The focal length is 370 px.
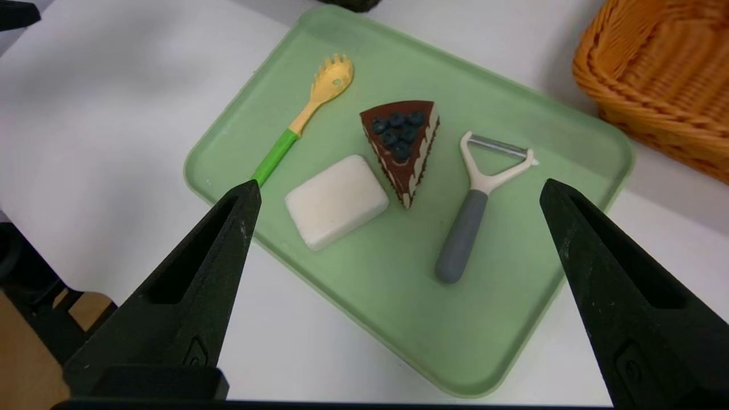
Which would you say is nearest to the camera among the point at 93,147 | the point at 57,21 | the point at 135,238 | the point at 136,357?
the point at 136,357

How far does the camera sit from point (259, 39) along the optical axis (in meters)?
0.456

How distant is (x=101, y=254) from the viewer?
1.335ft

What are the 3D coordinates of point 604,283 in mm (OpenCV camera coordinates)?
(54, 18, 84)

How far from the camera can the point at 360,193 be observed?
33.2cm

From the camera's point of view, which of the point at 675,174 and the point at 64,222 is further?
the point at 64,222

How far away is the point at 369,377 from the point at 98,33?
59.3cm

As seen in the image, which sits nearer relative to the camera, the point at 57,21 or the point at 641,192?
the point at 641,192

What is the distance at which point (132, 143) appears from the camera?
44.8cm

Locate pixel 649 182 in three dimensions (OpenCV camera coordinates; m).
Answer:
(0.239, -0.021, 0.311)

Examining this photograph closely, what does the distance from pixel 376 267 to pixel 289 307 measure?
9.0 cm

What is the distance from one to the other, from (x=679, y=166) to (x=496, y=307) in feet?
0.644

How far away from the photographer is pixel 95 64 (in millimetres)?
507

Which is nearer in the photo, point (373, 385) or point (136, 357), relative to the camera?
point (136, 357)

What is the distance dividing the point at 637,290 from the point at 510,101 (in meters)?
0.318

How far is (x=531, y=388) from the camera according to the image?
0.927 ft

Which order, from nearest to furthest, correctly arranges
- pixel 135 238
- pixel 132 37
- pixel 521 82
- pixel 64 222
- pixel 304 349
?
pixel 304 349, pixel 521 82, pixel 135 238, pixel 64 222, pixel 132 37

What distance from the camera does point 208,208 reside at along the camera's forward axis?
0.396 meters

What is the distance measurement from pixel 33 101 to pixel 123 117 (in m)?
0.165

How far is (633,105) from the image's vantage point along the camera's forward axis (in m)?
0.248

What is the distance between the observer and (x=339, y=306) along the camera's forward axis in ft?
1.086

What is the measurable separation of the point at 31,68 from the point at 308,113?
0.462 metres

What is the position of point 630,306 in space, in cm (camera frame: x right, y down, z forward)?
(5.4, 2.0, 7.5)
